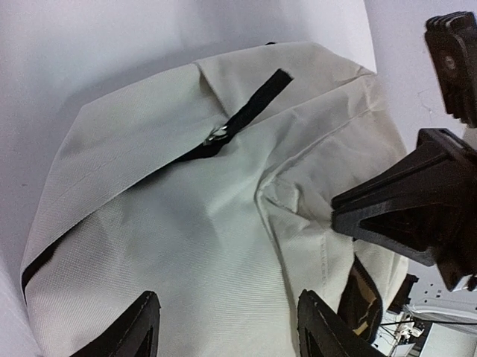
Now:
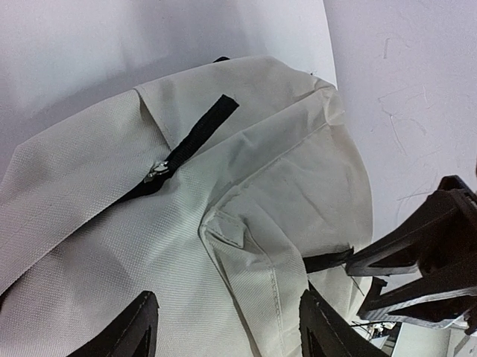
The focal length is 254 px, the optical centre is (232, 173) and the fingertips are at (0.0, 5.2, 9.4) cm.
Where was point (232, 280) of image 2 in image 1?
[283, 245]
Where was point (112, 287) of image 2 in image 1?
[167, 241]
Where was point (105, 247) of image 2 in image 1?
[164, 201]
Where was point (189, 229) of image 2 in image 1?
[246, 192]
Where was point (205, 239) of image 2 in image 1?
[260, 203]
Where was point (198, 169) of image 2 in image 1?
[254, 138]
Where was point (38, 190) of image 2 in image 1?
[102, 146]
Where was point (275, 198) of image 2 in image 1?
[325, 172]
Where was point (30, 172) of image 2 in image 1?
[95, 129]
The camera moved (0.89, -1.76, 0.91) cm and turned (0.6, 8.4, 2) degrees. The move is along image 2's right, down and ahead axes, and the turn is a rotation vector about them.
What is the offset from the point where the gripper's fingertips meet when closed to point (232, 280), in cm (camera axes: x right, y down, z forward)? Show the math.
Same point in image 1: (283, 245)
Lens distortion: too large to triangulate
Depth ≈ 13.5 cm
Right of the camera ≈ 0.0 cm
Down from the camera ≈ 6.0 cm
Offset = (right, down, depth) − fingertips = (0.0, 6.0, 13.5) − (0.0, 5.2, 9.4) = (0.0, 0.8, 4.1) cm
Would closing now pinch that exact spot? no
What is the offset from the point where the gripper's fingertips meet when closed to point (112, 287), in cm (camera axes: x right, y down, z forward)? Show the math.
Same point in image 1: (167, 241)
Lens distortion: too large to triangulate
Depth ≈ 9.9 cm
Right of the camera ≈ -5.4 cm
Down from the camera ≈ 5.2 cm
Offset = (right, down, depth) − fingertips = (-5.4, 5.2, 9.9) − (0.0, 5.2, 9.4) = (-5.4, 0.0, 0.5) cm
Would closing now pinch that exact spot? no
